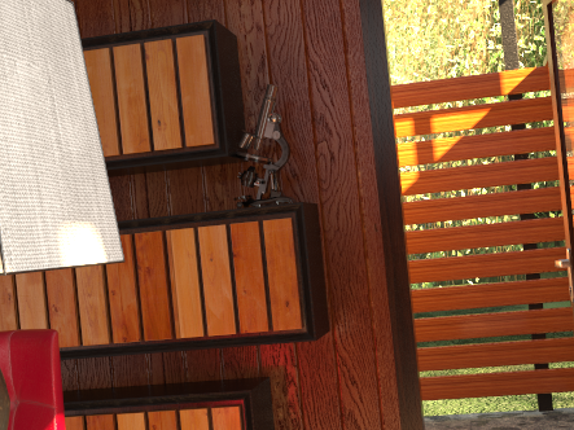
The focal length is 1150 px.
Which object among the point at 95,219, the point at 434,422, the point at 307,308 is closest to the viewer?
the point at 95,219

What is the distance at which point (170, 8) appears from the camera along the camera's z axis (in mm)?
3594

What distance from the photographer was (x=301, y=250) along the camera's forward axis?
323 centimetres

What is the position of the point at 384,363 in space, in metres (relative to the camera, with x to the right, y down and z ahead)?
(0.29, 0.45, 3.48)

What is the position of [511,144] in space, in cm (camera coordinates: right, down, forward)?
(126, -40, 661)

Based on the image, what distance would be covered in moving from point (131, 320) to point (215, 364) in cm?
40

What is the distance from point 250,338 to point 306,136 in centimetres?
67

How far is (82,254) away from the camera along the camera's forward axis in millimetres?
1077

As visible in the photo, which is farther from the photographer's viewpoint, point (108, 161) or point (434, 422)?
point (434, 422)

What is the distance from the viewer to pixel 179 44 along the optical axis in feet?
10.7

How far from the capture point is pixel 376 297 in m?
3.48

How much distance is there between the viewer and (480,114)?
6641mm

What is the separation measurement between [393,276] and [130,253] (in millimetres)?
794

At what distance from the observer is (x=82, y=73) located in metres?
1.18

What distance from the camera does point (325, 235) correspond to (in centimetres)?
351

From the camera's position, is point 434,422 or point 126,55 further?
point 434,422

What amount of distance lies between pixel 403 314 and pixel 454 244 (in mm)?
3254

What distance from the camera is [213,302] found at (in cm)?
324

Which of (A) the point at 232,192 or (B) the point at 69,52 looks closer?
(B) the point at 69,52

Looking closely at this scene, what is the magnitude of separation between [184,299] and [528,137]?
379 cm

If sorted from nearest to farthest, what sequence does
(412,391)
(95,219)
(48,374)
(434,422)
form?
(95,219), (48,374), (412,391), (434,422)

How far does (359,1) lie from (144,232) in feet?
3.12

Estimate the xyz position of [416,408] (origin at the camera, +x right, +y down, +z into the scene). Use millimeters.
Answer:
(385, 579, 3454)
